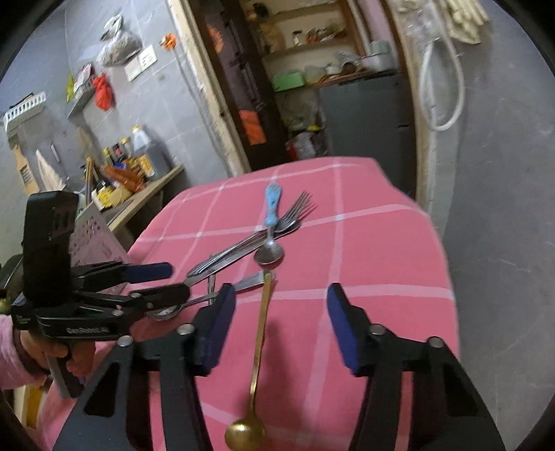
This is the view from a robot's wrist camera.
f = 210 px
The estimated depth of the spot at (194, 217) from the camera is 34.4 centimeters.
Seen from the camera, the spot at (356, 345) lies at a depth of 6.9 centimeters.
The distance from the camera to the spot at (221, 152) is 73.4 centimeters.
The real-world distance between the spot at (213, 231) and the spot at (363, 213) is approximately 20.0 centimeters.
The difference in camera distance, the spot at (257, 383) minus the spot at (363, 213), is -9.9 centimeters.
